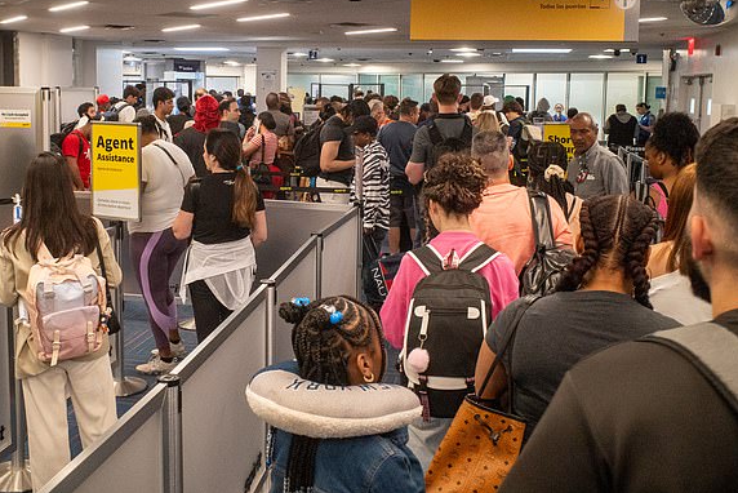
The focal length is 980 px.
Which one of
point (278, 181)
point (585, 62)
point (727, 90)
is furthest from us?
point (585, 62)

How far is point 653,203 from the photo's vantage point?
5441mm

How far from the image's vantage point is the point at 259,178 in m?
8.90

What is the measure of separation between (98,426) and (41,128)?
157 inches

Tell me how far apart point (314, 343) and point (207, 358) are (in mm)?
949

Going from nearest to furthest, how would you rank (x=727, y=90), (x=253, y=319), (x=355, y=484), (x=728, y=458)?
(x=728, y=458)
(x=355, y=484)
(x=253, y=319)
(x=727, y=90)

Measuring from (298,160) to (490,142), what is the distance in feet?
17.5

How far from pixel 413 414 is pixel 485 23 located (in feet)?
28.2

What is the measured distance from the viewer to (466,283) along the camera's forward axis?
3.25 meters

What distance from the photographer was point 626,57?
3095cm

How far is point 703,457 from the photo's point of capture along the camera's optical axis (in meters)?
1.17

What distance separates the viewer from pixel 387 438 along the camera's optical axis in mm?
2092

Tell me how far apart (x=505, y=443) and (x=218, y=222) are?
3.52 m

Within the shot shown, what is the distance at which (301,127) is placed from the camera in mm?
13756

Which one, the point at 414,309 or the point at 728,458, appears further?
the point at 414,309

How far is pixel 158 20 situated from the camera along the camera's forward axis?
695 inches

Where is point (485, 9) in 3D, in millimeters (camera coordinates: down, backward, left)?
(-2460, -10171, -1213)

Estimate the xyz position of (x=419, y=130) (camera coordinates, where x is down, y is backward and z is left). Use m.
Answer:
(-0.89, -7.54, -0.39)

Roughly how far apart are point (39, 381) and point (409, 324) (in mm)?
1934

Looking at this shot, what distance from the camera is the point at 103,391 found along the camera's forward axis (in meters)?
4.41

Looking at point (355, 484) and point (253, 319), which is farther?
point (253, 319)

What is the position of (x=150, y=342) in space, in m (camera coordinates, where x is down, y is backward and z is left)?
(0.75, -7.66, 1.71)
